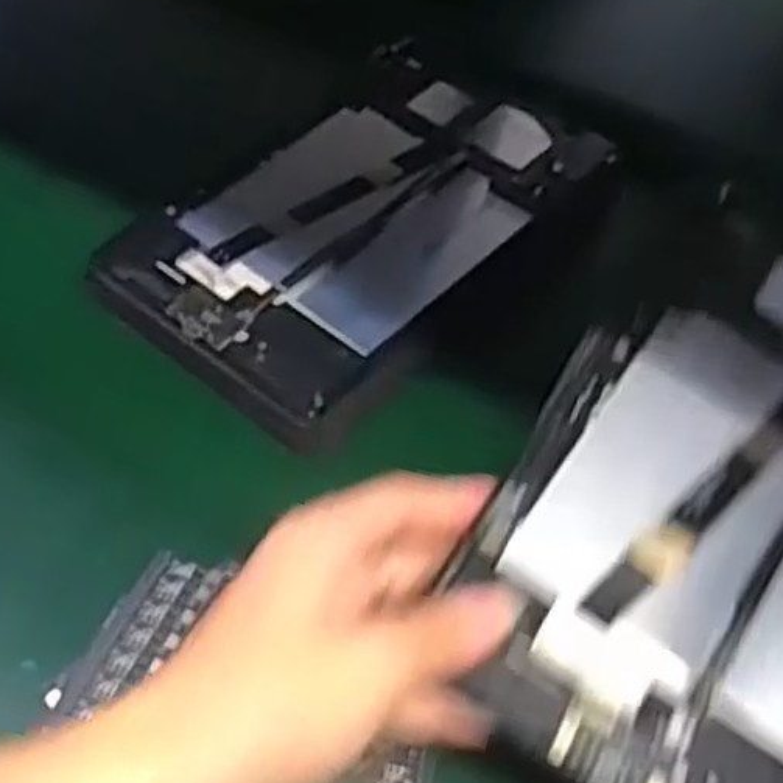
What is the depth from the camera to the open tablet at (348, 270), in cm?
56.6
